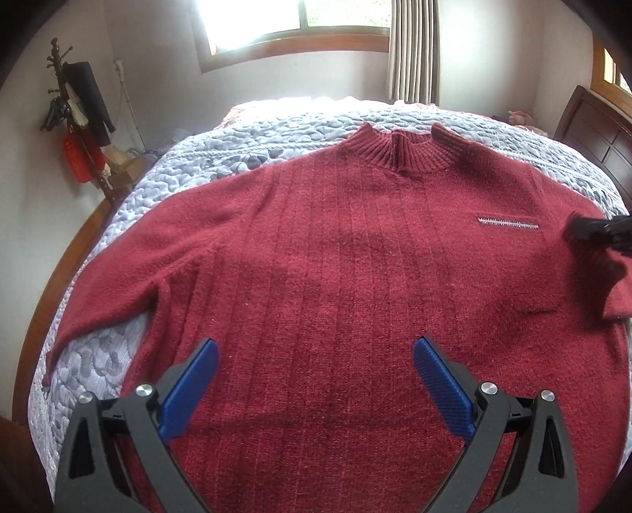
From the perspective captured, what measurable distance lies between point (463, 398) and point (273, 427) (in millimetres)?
100

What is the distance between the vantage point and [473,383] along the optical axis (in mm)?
67

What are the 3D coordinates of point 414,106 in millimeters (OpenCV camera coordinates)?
(490, -801, 928)

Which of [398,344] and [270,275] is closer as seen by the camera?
[398,344]

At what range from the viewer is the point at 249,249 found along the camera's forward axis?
0.641 feet

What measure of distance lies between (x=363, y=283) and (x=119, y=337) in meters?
0.200

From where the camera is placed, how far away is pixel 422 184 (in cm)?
23.0

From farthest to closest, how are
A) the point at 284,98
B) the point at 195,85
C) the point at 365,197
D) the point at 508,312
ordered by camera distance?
the point at 195,85 → the point at 284,98 → the point at 365,197 → the point at 508,312

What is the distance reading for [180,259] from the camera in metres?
0.177

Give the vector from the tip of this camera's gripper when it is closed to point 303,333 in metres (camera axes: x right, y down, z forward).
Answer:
(-0.008, 0.006, 0.019)

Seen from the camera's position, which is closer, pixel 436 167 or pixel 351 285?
pixel 351 285

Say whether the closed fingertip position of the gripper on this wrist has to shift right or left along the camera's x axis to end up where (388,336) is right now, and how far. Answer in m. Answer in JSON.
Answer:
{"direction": "right", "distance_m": 0.046}

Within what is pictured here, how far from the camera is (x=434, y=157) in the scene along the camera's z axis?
0.789ft

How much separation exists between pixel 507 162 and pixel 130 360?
0.428m

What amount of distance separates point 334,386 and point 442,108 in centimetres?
182.4

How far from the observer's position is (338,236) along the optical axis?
20.2 cm

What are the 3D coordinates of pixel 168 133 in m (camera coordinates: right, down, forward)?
(-1.373, -1.265, 1.698)

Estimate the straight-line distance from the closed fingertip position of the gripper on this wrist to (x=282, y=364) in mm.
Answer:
31

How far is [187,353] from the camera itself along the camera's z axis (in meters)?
0.135

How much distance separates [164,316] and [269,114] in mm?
1111

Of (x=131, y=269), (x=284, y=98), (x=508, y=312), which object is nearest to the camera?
(x=508, y=312)

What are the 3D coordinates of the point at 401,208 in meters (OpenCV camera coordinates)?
(0.082, -0.058, 0.216)

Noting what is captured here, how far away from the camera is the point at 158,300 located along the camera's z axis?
0.478 feet

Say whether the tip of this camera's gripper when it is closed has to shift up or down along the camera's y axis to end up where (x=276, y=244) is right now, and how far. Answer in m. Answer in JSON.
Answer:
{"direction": "up", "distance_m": 0.054}

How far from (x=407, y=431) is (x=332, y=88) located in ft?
6.094

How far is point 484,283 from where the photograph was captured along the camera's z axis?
0.509 ft

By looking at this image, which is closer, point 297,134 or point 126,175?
point 297,134
